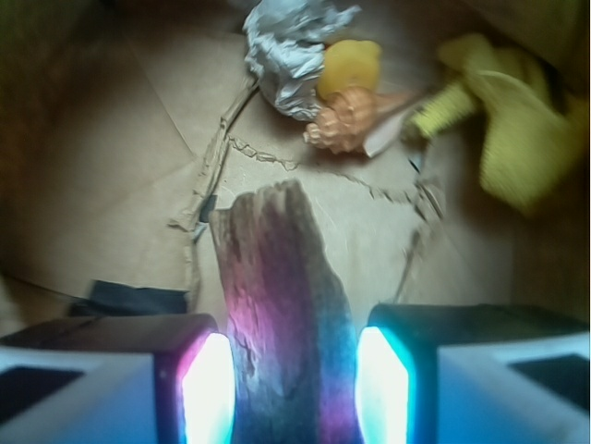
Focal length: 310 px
Give me the range from the camera to the spot at pixel <551, 176>.
[A] 0.052 m [B] 0.112 m [C] 0.024 m
B
Which of the two, the spot at pixel <413, 74> or the spot at pixel <274, 70>, is further from the camera?
[A] the spot at pixel <413, 74> [B] the spot at pixel <274, 70>
A
What's the range from the camera to the spot at pixel <211, 254>?
[A] 0.145 m [B] 0.316 m
A
